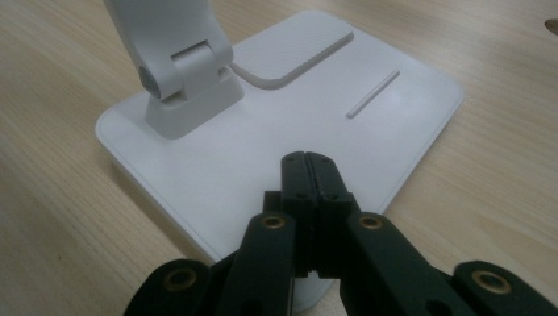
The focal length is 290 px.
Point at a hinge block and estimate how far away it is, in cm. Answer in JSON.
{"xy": [187, 84], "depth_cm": 11.7}
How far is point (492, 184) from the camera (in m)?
0.14
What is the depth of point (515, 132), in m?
0.17
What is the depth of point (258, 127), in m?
0.13
